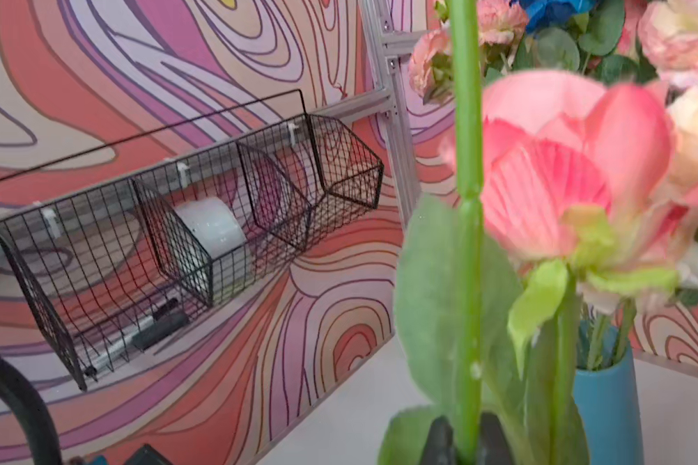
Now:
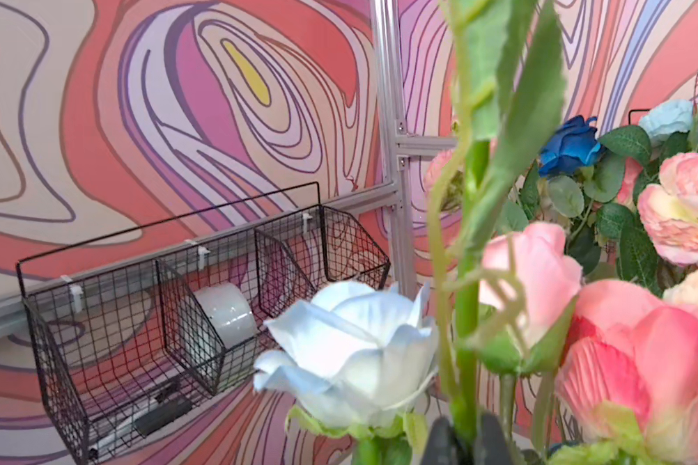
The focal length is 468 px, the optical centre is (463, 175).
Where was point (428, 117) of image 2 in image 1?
[414, 10]
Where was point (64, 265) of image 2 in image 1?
[34, 191]
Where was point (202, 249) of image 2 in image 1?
[181, 165]
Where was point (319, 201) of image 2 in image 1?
[304, 110]
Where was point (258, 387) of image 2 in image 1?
moved
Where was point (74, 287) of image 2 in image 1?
[47, 211]
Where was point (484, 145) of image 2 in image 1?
moved
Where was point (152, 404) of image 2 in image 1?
[149, 321]
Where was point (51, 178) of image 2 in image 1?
out of view
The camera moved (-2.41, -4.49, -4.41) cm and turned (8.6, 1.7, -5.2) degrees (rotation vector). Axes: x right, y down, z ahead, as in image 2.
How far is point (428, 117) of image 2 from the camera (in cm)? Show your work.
Same point in image 1: (414, 10)
Lens distortion: small, but non-square pixels can throw off triangulation
Depth ≈ 83.6 cm
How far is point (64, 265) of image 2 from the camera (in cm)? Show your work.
Same point in image 1: (34, 191)
Lens distortion: small
With the camera's turn undone = (34, 191) rotated by (-8.6, -1.7, 5.2) degrees = (0, 222)
Shift in x = 0 − 64 = -64 px
Pixels from centre = 0 − 463 = -463 px
Depth = (focal length × move right − pixels from centre × move ahead) ÷ shift = (468 × (-2.41) − (-463) × (-4.41)) ÷ (-64) = (-1127.88 − 2041.83) ÷ (-64) = -3169.71 ÷ (-64) = 49.5 cm
